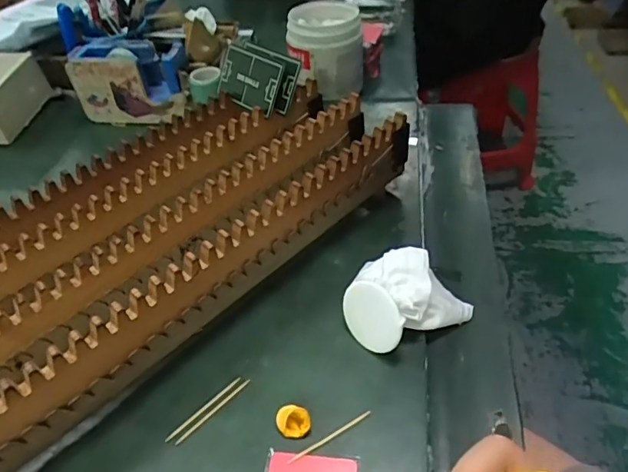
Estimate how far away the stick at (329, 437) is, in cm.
32.0
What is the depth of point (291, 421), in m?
0.315
